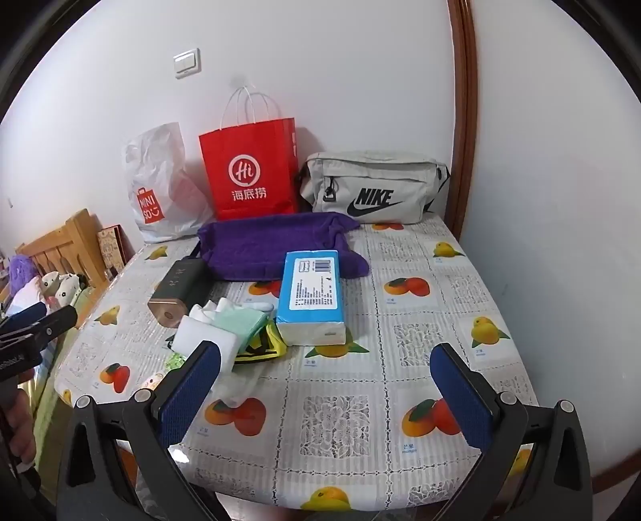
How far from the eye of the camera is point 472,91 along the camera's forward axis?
46.5cm

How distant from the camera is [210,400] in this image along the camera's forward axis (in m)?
0.27

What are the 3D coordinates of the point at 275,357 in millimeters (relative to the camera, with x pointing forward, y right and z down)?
(326, -70, 118)

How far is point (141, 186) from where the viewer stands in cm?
48.3

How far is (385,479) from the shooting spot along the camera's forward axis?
0.19 metres

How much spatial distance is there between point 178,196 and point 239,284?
0.32 m

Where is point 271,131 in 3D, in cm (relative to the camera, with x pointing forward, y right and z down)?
(50.1, -12.8, -33.1)

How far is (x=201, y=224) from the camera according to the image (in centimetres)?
61.7

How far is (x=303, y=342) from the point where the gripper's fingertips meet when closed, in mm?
218

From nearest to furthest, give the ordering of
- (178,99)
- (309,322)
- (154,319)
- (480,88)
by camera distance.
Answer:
(309,322) < (154,319) < (480,88) < (178,99)

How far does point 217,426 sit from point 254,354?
0.363 feet

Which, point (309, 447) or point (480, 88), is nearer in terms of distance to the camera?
point (309, 447)

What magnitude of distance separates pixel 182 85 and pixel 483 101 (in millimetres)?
871

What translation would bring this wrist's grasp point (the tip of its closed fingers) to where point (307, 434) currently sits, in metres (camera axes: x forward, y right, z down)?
(0.108, -0.022, 0.147)

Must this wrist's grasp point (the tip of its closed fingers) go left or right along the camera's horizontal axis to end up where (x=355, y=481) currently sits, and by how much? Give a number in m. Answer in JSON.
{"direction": "right", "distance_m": 0.031}

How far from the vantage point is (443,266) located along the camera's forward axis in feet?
1.55

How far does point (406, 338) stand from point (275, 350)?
18.8 cm

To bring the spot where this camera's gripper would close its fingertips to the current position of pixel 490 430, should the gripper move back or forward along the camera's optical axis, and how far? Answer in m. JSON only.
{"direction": "back", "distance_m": 0.076}

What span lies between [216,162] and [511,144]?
73.3 cm

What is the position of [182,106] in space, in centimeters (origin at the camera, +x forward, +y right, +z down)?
(52.6, -43.3, -50.3)

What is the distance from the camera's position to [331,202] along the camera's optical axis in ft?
1.95

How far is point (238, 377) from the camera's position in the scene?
11.82 inches

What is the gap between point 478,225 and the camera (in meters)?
0.62

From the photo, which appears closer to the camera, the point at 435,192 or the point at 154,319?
the point at 154,319

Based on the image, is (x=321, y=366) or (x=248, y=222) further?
(x=248, y=222)

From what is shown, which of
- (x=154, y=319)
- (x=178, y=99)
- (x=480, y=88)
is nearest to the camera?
(x=154, y=319)

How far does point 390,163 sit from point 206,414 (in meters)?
0.62
